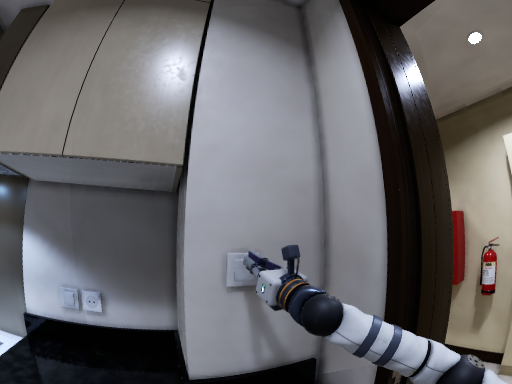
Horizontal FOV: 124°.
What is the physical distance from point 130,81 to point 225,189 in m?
0.405

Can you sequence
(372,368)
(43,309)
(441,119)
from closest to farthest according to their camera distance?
(372,368)
(43,309)
(441,119)

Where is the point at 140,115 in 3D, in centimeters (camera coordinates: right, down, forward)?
(-29.8, -19.7, 53.8)

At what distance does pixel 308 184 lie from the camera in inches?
27.29

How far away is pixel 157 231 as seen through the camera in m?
0.852

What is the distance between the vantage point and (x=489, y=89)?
1.289 m

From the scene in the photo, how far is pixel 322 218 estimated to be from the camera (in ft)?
2.268

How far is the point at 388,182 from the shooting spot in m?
0.457

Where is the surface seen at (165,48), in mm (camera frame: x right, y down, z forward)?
(-276, -437, 593)

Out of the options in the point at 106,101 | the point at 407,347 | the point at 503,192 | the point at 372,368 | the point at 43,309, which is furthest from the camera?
the point at 503,192

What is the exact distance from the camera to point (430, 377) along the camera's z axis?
19.7 cm

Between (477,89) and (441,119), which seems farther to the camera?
(441,119)

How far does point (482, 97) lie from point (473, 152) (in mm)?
580

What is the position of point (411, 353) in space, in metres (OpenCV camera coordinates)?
(0.221, 0.229, 0.229)

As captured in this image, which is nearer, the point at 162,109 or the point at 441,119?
the point at 162,109

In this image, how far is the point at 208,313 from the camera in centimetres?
52.1

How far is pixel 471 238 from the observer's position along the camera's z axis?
5.250ft

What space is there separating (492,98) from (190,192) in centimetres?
275.6

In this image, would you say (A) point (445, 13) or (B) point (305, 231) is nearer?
(B) point (305, 231)

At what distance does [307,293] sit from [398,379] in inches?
14.67

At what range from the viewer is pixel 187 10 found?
0.646 metres

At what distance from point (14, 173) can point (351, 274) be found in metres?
1.234

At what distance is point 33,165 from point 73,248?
366 mm
